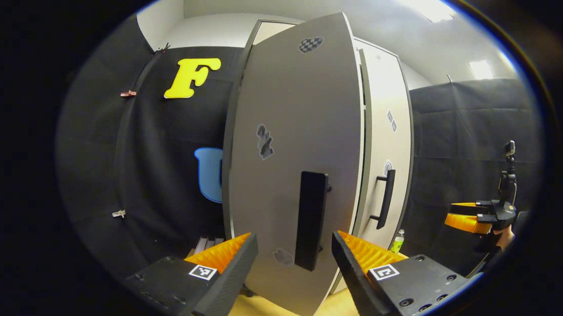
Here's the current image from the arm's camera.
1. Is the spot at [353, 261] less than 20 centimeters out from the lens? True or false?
true
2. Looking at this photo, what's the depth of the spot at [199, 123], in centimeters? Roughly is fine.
79 centimeters
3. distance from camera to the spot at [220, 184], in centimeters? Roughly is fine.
86 centimeters
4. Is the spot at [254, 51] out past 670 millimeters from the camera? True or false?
false
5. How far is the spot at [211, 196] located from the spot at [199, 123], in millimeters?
472 millimeters
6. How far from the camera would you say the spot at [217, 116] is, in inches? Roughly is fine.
33 inches
